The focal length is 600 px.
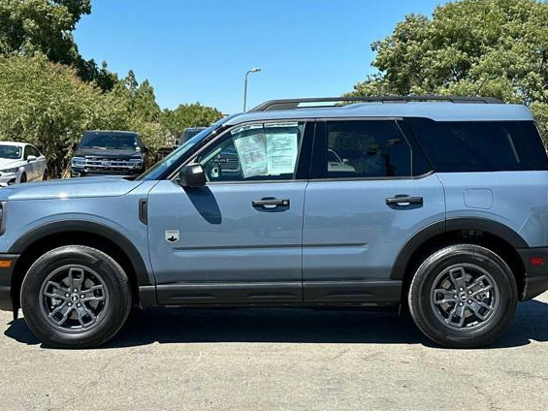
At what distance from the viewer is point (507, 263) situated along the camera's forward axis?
16.8 ft

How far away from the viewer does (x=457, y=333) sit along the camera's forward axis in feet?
16.1

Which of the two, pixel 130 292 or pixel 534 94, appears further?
pixel 534 94

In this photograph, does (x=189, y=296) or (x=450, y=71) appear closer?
(x=189, y=296)

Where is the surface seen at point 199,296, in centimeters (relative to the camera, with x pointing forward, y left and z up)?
(481, 60, -72)

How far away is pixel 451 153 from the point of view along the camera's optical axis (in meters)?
5.00

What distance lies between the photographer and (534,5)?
3394 centimetres

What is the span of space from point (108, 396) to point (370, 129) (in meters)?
2.88

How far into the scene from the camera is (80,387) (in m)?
4.10

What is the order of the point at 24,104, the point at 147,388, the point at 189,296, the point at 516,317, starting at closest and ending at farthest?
the point at 147,388, the point at 189,296, the point at 516,317, the point at 24,104

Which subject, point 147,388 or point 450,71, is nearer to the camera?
point 147,388

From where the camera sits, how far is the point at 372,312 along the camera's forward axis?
6.04 metres

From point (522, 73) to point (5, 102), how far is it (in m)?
23.7

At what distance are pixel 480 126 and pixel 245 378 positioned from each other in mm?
2793

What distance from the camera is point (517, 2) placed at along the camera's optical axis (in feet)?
113

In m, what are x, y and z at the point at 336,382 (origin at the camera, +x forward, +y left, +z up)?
(4.21, -0.43, -1.23)

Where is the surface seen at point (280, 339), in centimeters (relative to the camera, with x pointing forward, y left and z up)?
(516, -6, -115)

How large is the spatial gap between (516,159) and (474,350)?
1601 mm

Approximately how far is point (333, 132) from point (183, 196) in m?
1.34

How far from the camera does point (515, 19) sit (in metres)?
33.8

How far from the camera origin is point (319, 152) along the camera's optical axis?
4.96 m

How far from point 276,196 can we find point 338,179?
53 cm

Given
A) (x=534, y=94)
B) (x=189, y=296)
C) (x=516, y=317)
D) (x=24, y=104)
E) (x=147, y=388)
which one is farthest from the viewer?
(x=534, y=94)
